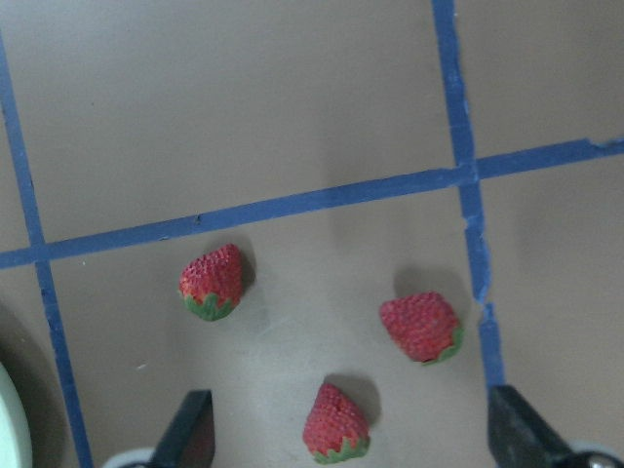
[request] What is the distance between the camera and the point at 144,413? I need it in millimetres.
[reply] Close to 260 millimetres.
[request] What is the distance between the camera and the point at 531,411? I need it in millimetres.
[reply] Close to 126 millimetres.
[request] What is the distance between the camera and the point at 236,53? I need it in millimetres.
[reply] Close to 227 millimetres.
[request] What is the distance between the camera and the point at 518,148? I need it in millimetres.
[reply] Close to 208 millimetres.
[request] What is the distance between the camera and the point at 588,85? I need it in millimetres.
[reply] Close to 200 millimetres.
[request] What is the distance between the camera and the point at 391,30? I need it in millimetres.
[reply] Close to 212 millimetres.
